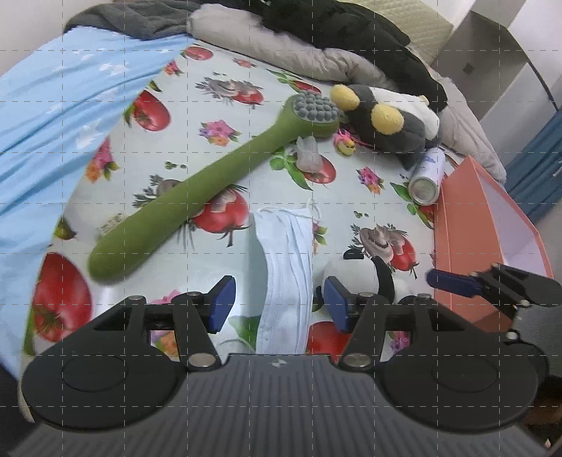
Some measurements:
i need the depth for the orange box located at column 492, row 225 about 268 millimeters
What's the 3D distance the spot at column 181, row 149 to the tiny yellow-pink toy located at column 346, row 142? about 261 millimeters
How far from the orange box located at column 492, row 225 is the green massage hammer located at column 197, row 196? about 368 millimeters
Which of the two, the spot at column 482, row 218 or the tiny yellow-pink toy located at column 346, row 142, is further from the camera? the tiny yellow-pink toy located at column 346, row 142
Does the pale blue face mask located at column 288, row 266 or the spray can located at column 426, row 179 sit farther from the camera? the spray can
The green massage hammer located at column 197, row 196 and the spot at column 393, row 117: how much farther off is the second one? about 124 millimeters
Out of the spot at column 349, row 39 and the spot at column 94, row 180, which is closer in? the spot at column 94, row 180
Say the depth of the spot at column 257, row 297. about 237 millimeters
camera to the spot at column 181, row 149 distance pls about 305 millimeters
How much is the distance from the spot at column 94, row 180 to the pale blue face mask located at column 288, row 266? about 200 millimeters
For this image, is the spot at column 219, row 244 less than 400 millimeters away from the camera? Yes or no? yes
